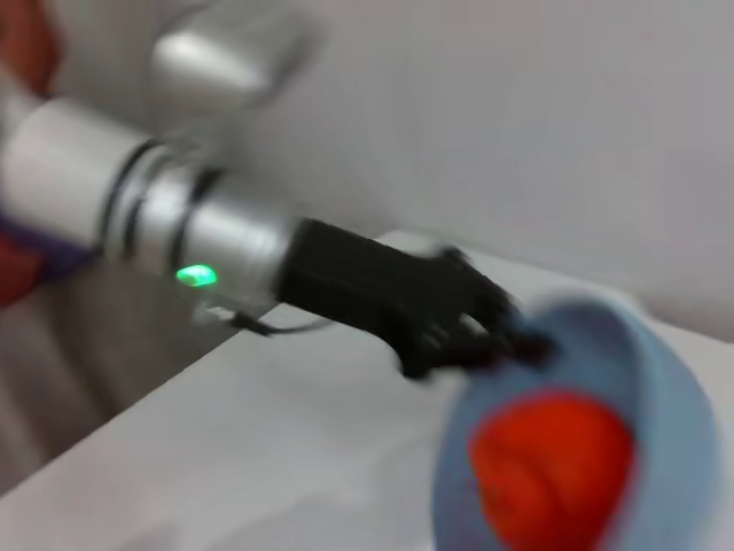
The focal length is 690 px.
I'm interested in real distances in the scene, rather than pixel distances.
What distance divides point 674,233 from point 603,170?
3.02 inches

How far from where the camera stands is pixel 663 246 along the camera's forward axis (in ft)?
1.875

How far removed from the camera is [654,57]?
499 mm

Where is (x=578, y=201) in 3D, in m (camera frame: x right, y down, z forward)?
(0.183, -0.068, 0.625)

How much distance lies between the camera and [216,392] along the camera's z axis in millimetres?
730

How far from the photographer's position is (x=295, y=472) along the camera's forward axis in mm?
574

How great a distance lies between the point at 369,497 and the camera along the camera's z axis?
51.9 centimetres

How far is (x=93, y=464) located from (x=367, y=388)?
0.981 feet

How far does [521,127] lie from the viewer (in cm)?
63.3

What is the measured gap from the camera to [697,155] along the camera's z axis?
0.511 metres

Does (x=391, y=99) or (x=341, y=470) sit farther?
(x=391, y=99)

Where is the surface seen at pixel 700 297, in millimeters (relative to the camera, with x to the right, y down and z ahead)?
(263, 17, 566)

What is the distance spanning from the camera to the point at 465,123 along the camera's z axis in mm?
689

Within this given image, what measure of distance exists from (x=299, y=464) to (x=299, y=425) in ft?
0.168

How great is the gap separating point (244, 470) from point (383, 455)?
0.435 ft

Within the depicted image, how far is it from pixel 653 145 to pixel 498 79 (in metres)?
0.155

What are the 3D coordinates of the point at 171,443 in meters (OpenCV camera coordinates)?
(-0.198, 0.162, 0.681)

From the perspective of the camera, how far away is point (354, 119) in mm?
840

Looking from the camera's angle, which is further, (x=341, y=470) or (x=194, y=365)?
(x=194, y=365)

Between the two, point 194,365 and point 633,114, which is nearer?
point 633,114

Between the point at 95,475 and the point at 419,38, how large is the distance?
1.744 feet
